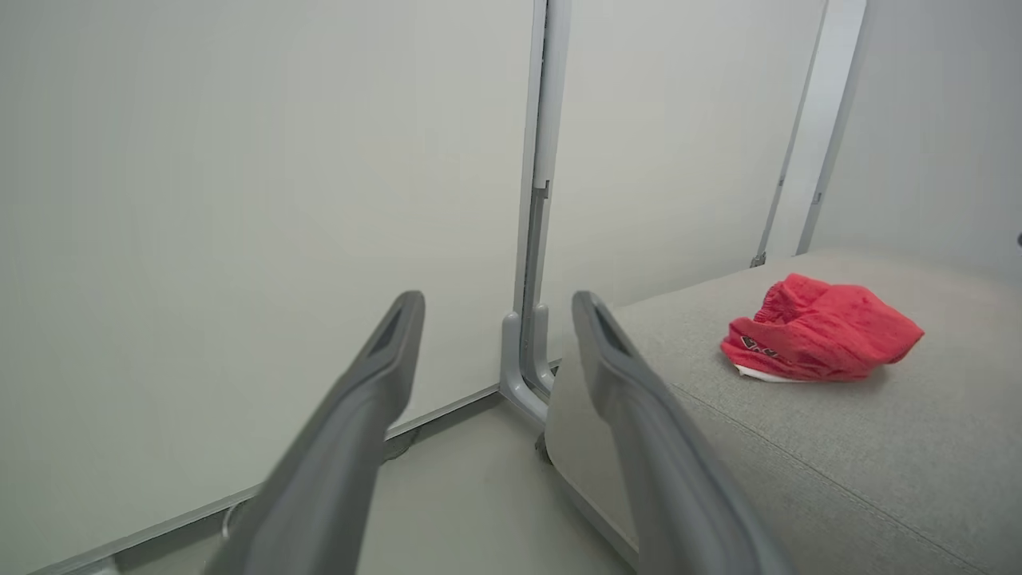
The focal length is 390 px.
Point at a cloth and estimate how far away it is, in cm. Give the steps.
Pixel: (825, 332)
Opposite edges: (814, 380), (832, 285)
Size in the image = sqrt((832 - 814)^2 + (380 - 285)^2) = 97 px
Physical size: about 10.3 cm
Depth = focal length * physical size / size in the image = 390 * 10.3 / 97 = 41.4 cm
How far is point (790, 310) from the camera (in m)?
0.419
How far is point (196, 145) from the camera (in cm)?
41.6
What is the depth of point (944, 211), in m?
0.914
